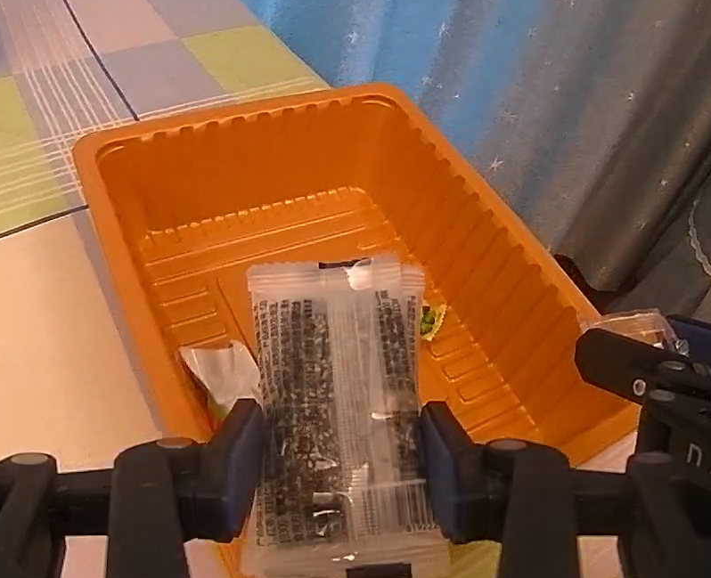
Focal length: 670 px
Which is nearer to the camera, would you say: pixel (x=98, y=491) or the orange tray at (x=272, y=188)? Closer: pixel (x=98, y=491)
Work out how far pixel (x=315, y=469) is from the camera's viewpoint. I'd estimate 14.6 cm.
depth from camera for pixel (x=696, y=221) That's 120.1 cm.
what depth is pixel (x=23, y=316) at Close to 34.2 cm.
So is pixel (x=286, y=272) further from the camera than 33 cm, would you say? no
